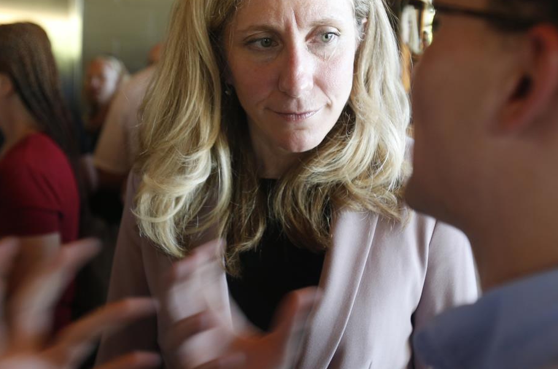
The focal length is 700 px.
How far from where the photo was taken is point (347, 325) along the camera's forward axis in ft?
4.26

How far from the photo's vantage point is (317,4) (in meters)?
1.41

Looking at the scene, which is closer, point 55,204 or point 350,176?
point 350,176

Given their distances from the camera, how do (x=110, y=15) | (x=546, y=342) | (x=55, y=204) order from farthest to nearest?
1. (x=110, y=15)
2. (x=55, y=204)
3. (x=546, y=342)

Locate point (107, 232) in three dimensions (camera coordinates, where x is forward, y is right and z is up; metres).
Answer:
(3.66, -0.88, -0.25)

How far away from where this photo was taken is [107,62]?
16.0 ft

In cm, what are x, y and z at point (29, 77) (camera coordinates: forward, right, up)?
(248, -88, 38)

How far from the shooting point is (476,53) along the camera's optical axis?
711 mm

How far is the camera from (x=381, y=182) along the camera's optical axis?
1.45 metres

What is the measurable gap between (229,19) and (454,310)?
3.04ft

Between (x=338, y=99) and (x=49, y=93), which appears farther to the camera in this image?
(x=49, y=93)

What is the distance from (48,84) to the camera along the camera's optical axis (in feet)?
8.21

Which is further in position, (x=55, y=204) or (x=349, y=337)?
(x=55, y=204)

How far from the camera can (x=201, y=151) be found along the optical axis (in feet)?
5.06

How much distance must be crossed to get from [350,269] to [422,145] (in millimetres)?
573

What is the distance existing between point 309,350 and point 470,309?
0.57 meters

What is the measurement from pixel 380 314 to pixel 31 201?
129cm

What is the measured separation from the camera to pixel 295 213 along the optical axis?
146 centimetres

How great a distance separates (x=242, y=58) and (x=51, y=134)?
1199 millimetres

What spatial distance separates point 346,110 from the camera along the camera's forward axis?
1539 mm

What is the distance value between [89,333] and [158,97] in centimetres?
85

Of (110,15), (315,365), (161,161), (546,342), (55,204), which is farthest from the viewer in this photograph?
(110,15)

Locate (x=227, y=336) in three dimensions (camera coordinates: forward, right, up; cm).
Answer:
(97, -7, -21)
